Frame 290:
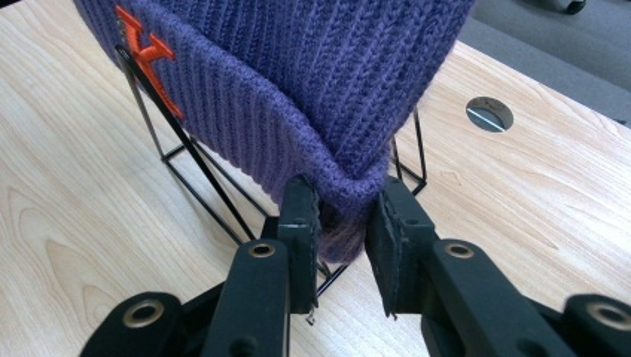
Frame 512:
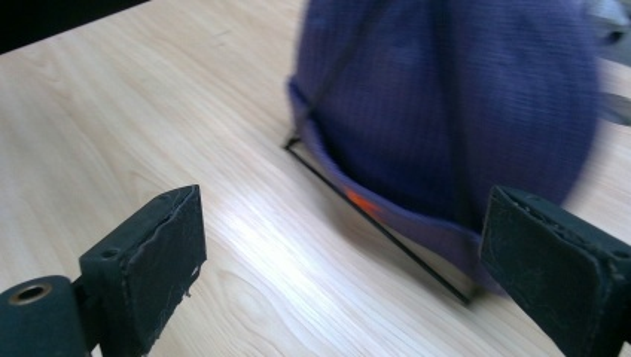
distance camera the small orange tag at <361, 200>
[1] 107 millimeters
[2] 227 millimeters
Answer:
2
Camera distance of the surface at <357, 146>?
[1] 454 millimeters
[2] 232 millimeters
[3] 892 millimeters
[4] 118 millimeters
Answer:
2
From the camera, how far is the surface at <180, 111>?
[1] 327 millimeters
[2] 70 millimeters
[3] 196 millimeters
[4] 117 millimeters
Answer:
1
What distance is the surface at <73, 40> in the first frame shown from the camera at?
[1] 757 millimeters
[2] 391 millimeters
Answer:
2
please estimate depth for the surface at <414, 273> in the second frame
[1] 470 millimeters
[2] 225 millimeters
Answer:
2
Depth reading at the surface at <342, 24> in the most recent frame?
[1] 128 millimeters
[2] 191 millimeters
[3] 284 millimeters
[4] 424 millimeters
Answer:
2
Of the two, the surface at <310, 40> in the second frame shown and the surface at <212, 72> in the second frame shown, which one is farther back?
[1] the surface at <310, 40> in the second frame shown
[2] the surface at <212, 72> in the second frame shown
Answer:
2
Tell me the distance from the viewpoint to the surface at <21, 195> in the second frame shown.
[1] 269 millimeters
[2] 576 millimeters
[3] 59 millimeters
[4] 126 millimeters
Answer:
1
